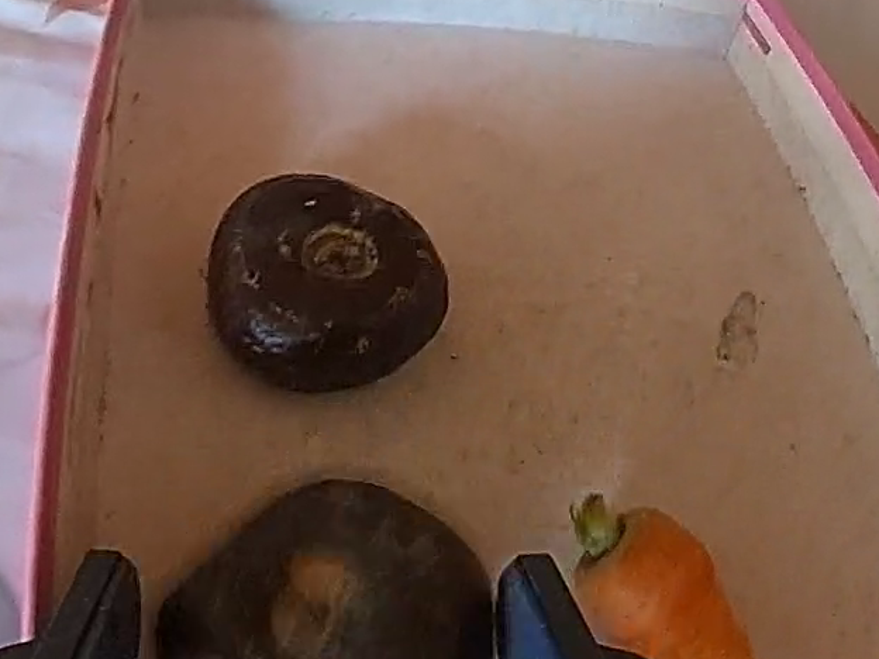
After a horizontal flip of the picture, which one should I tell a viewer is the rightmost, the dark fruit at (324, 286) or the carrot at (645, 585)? The dark fruit
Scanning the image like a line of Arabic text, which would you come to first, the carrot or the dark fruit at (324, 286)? The carrot
